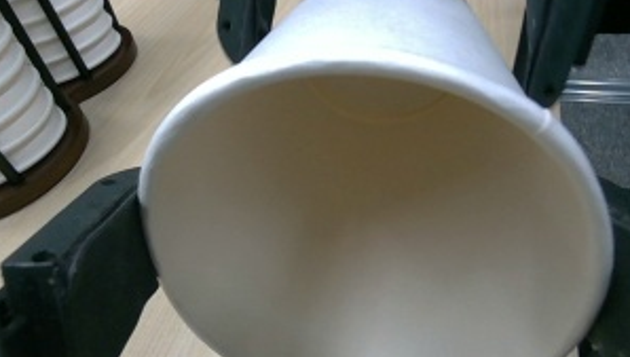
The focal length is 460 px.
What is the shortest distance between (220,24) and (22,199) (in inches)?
7.53

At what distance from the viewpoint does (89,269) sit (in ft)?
0.222

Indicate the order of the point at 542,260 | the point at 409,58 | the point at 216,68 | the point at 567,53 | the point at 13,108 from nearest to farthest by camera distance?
the point at 409,58 → the point at 542,260 → the point at 567,53 → the point at 13,108 → the point at 216,68

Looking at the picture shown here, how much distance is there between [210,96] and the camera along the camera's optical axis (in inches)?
2.42

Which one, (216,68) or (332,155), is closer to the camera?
(332,155)

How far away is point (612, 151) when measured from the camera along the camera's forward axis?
942 mm

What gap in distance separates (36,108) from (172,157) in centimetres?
22.6

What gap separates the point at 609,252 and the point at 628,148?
1058 mm

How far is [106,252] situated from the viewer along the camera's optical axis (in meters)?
0.072

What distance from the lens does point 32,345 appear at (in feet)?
0.212

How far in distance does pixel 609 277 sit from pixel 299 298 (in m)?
0.057

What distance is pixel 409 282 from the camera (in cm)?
10.0

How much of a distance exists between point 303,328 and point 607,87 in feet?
3.862

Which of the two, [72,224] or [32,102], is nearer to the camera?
[72,224]

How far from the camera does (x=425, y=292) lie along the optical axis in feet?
0.318

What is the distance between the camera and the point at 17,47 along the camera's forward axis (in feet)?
0.806

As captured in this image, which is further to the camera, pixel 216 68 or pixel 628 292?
pixel 216 68

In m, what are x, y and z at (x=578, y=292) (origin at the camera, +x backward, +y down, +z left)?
(-0.071, 0.017, -0.040)

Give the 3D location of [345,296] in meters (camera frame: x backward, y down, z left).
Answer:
(-0.101, 0.026, -0.007)

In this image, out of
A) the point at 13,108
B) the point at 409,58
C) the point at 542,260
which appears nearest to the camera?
the point at 409,58

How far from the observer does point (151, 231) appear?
81mm

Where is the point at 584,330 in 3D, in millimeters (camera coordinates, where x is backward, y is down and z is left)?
(-72, 23, -41)

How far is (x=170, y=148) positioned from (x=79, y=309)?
27 mm
